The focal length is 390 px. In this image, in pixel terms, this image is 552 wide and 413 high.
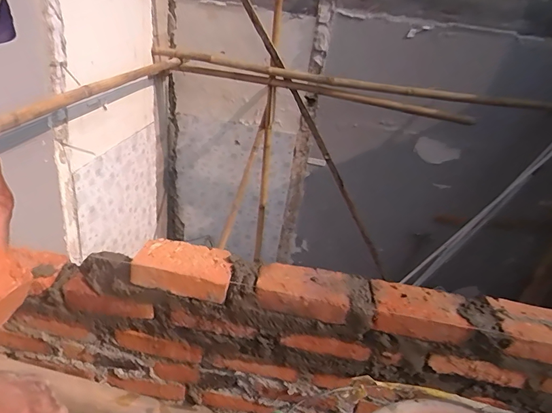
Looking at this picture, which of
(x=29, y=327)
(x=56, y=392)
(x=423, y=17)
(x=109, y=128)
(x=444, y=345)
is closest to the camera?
(x=56, y=392)

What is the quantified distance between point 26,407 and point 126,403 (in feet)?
0.37

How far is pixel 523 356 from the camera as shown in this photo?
58.5cm

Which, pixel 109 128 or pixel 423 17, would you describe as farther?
pixel 109 128

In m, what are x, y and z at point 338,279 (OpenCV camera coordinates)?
(0.102, 0.119, 0.634)

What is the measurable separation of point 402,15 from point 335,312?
1.97m

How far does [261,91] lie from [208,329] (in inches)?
86.19

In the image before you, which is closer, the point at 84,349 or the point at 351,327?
the point at 351,327

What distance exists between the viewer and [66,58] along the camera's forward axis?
1715mm

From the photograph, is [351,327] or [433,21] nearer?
[351,327]

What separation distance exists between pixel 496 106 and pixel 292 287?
2.38 m

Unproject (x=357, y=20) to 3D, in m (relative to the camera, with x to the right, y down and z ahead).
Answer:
(0.469, -1.065, 2.222)

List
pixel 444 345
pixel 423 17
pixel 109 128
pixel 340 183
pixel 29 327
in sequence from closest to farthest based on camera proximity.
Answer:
1. pixel 444 345
2. pixel 29 327
3. pixel 423 17
4. pixel 109 128
5. pixel 340 183

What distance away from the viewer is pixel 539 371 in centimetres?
59.1

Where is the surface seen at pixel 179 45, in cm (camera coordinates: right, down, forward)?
(-64.1, -106.8, 256.4)

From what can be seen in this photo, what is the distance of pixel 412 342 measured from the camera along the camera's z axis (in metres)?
0.59

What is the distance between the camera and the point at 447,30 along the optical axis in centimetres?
211.1

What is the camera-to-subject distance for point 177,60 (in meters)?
2.51

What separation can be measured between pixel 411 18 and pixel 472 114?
771mm

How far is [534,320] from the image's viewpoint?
611 mm

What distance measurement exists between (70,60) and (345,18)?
1503 millimetres

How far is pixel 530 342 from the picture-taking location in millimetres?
574

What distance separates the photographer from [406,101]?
2.38 m
